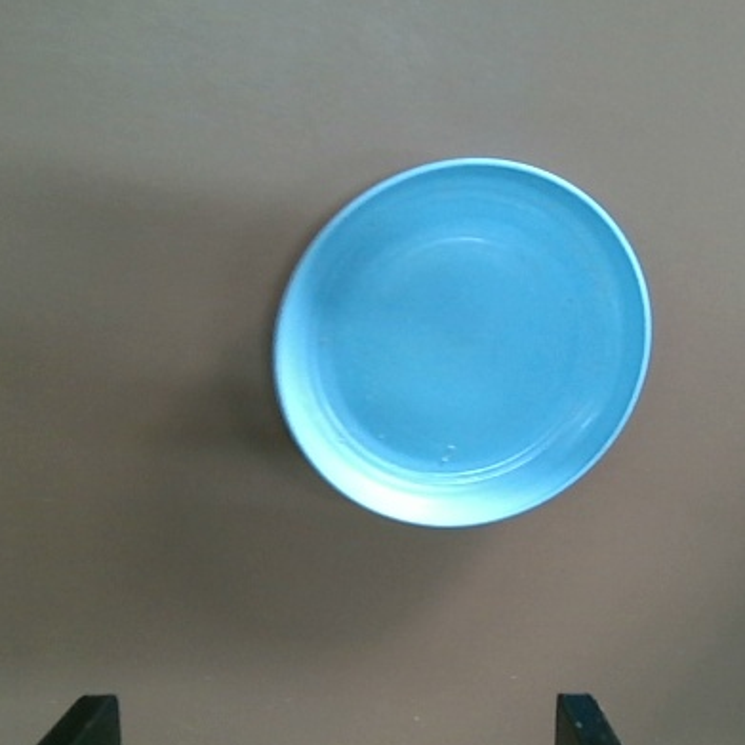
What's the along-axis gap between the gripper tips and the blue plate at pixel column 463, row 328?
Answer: 245 mm.
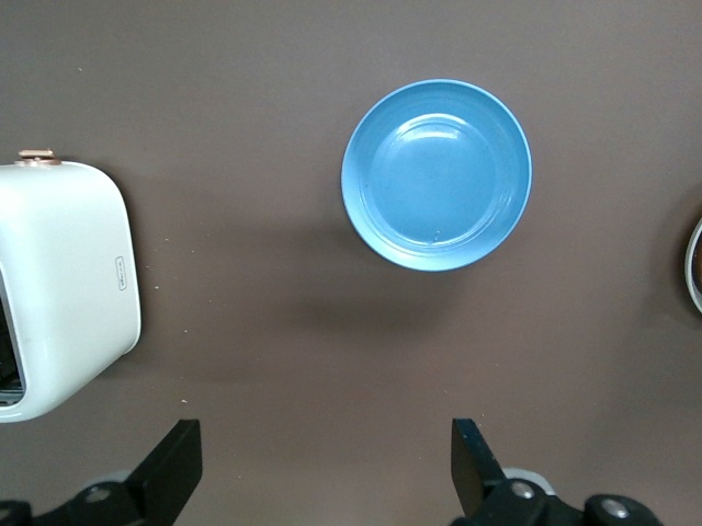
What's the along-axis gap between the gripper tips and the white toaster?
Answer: 223 mm.
